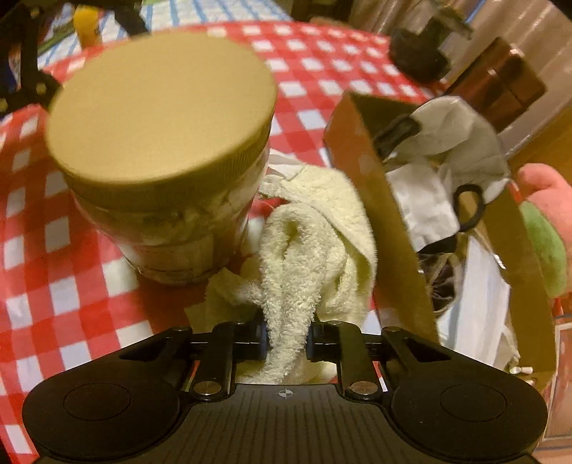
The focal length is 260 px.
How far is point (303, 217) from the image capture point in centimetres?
10.9

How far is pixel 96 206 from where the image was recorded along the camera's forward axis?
0.206ft

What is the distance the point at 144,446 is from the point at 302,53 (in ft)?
1.26

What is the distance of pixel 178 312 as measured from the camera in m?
0.15

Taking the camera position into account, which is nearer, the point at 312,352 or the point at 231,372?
the point at 231,372

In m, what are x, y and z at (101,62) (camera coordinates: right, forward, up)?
(-0.070, 0.064, 0.070)

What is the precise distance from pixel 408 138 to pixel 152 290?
211mm

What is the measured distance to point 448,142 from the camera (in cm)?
17.0

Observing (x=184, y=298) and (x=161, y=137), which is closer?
(x=161, y=137)

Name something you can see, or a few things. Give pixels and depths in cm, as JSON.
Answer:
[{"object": "tabletop", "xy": [71, 285], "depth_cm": 13.5}, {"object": "cream terry towel", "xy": [314, 243], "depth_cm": 10.6}, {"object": "cardboard box", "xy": [386, 232], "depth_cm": 15.7}, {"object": "nut jar", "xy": [161, 143], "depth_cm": 6.1}]

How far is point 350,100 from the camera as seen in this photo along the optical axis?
174 mm

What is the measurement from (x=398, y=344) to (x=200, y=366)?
0.06 metres

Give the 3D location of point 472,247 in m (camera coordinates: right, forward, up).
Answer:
(0.170, 0.200, 0.000)

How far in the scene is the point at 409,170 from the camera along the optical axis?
0.614 feet

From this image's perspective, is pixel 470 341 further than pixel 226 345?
Yes

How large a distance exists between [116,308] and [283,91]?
0.25 meters

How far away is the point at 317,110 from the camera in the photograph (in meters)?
0.25

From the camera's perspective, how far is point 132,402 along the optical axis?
0.04m
